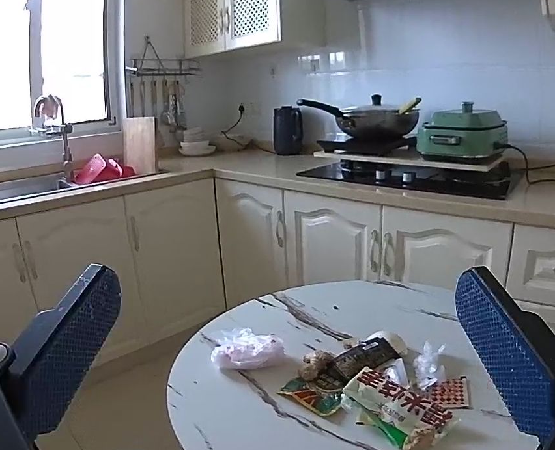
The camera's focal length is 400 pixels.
**Question:** Next: the green cooker at (x=462, y=134) or the wok at (x=374, y=119), which is closer to the camera?
(1) the wok
(2) the green cooker
**Answer:** (2) the green cooker

**Question:** Which is farther from the spot the photo was taken from, the pink crumpled bag at (x=245, y=349) or the point at (x=273, y=182)?
(1) the pink crumpled bag at (x=245, y=349)
(2) the point at (x=273, y=182)
**Answer:** (2) the point at (x=273, y=182)

**Question:** Compute the depth of the green-and-red snack packet at (x=404, y=411) in camera coordinates.
(1) 172.6 centimeters
(2) 42.1 centimeters
(3) 349.5 centimeters
(4) 85.3 centimeters
**Answer:** (2) 42.1 centimeters

**Question:** how far the green cooker at (x=462, y=134) from the wok at (x=374, y=119)
(1) 35.4 centimeters
(2) 20.2 centimeters
(3) 11.6 centimeters
(4) 6.6 centimeters
**Answer:** (1) 35.4 centimeters

**Question:** Give me the range from the camera to the checked wrapper at (x=453, y=393).
(1) 68.3 centimeters
(2) 46.4 centimeters
**Answer:** (2) 46.4 centimeters

**Question:** Measure how far the checked wrapper at (x=453, y=393) and the green-and-red snack packet at (x=404, y=411) are from each other.
(1) 9.2 centimeters
(2) 4.5 centimeters
(3) 6.5 centimeters
(4) 13.1 centimeters
**Answer:** (1) 9.2 centimeters

**Question:** Tell me the distance between the camera and the dark wrapper at (x=359, y=360).
(1) 83.6 centimeters
(2) 52.5 centimeters
**Answer:** (2) 52.5 centimeters

**Question:** the point at (x=156, y=281) further than 80 centimeters from cam
(1) Yes
(2) No
**Answer:** (1) Yes

